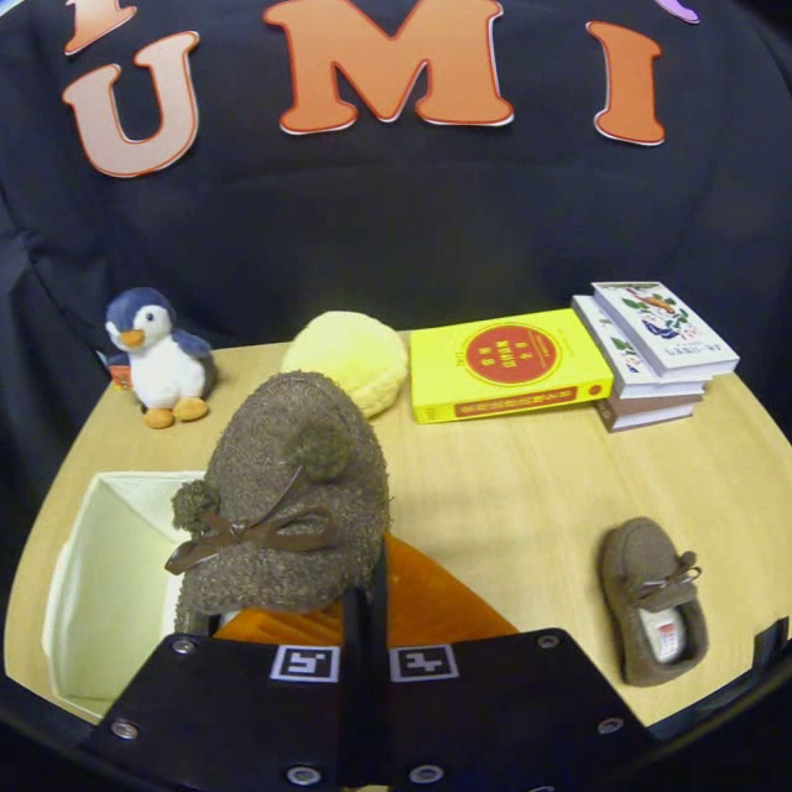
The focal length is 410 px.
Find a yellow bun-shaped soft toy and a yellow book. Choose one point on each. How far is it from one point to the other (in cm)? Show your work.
Yellow bun-shaped soft toy: at (348, 348), depth ≈ 48.9 cm
Yellow book: at (519, 364), depth ≈ 51.7 cm
Difference in the image plane ≈ 22.6 cm
Depth difference = 51.7 - 48.9 = 2.8 cm
Distance = sqrt(difference in the image plane^2 + depth difference^2) = sqrt(22.6^2 + 2.8^2) = 22.8 cm
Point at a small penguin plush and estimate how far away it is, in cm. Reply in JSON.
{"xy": [172, 358], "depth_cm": 53.1}
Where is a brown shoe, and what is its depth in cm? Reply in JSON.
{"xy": [650, 574], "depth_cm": 24.4}
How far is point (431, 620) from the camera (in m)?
0.085
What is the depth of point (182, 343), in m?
0.538
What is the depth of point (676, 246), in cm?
61.4
